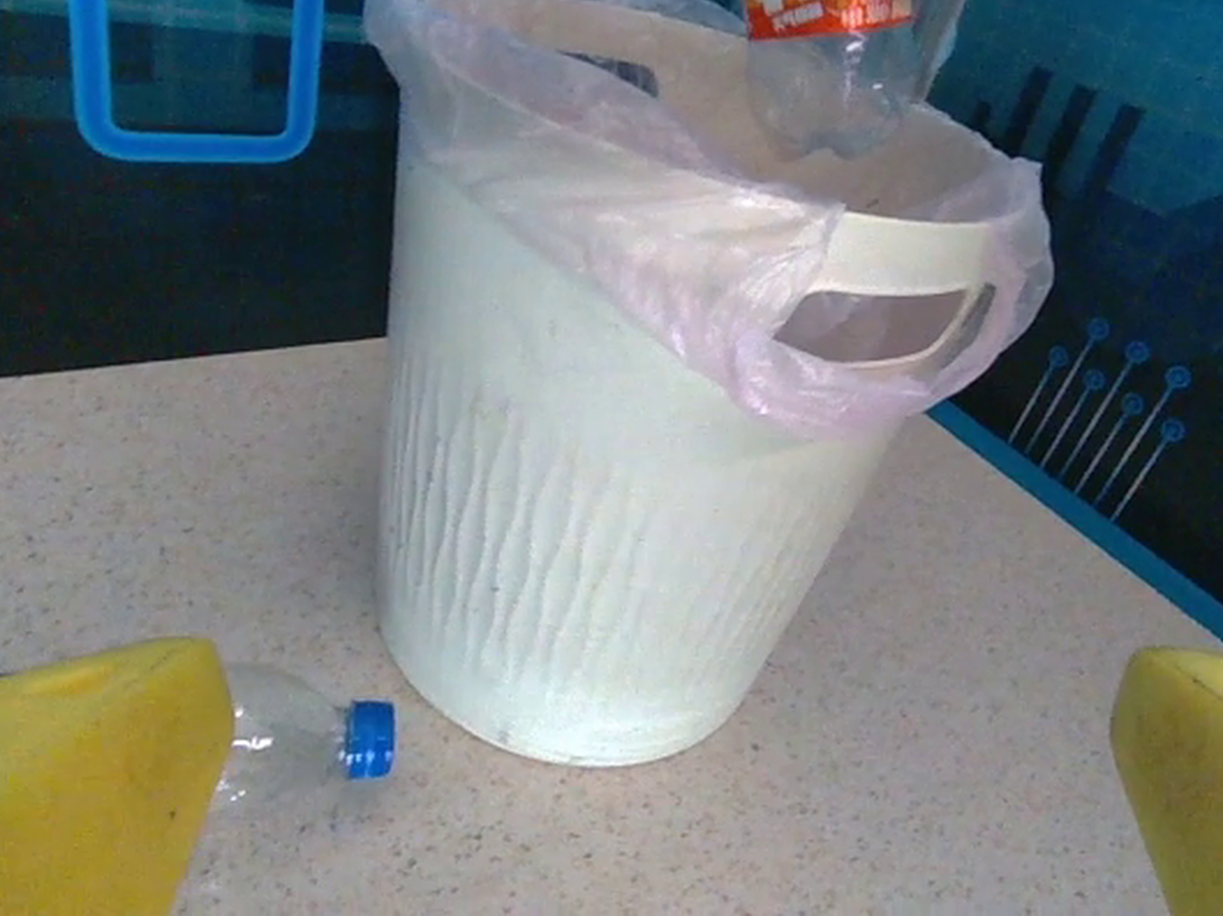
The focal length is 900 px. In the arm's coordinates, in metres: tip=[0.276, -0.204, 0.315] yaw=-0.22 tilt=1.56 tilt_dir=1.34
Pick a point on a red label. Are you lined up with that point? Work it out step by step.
Red label: at (833, 5)
Going straight down, the gripper lands: below the image
Offset right in the image ≈ 0.040 m
Offset up in the image ≈ 0.250 m
Image right, in the arm's axes = (cos(yaw), sin(yaw)) = (cos(-0.22), sin(-0.22)) = (0.976, -0.218)
Image up, in the arm's axes = (-sin(yaw), cos(yaw)) = (0.218, 0.976)
Move = offset right · image right + offset up · image up = 0.040 · (0.976, -0.218) + 0.250 · (0.218, 0.976) = (0.094, 0.235) m
New position = tip + move = (0.276, -0.204) + (0.094, 0.235) = (0.370, 0.031) m
Distance to move = √(0.094² + 0.235²) = 0.253 m
Lined up (within 0.02 m)? 0.253 ≥ 0.02, so no
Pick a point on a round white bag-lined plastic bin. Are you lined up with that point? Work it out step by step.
Round white bag-lined plastic bin: at (590, 523)
Going straight down, the gripper lands: below the image
Offset right in the image ≈ 0.008 m
Offset up in the image ≈ 0.198 m
Image right, in the arm's axes = (cos(yaw), sin(yaw)) = (cos(-0.22), sin(-0.22)) = (0.976, -0.218)
Image up, in the arm's axes = (-sin(yaw), cos(yaw)) = (0.218, 0.976)
Move = offset right · image right + offset up · image up = 0.008 · (0.976, -0.218) + 0.198 · (0.218, 0.976) = (0.051, 0.192) m
New position = tip + move = (0.276, -0.204) + (0.051, 0.192) = (0.327, -0.012) m
Distance to move = √(0.051² + 0.192²) = 0.199 m
Lined up (within 0.02 m)? 0.199 ≥ 0.02, so no
